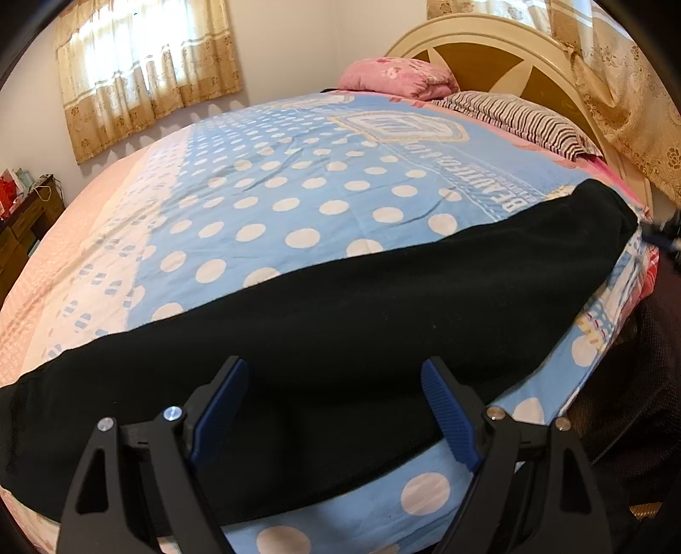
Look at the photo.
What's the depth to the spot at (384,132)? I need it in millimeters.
about 462 mm
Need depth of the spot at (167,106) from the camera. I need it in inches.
about 51.8 in
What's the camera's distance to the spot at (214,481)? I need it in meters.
about 0.095 m
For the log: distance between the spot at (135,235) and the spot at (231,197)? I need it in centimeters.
about 15.0 cm
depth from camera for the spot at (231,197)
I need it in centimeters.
about 30.7 cm
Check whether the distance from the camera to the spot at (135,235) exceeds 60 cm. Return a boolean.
false
